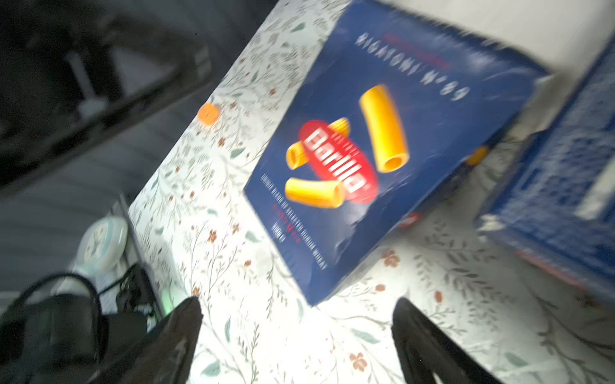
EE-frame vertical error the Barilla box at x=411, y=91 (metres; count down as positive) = -0.079
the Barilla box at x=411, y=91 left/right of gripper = right
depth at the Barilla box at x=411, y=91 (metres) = 0.133
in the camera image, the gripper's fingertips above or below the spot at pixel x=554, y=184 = below
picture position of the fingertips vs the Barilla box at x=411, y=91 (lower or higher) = lower
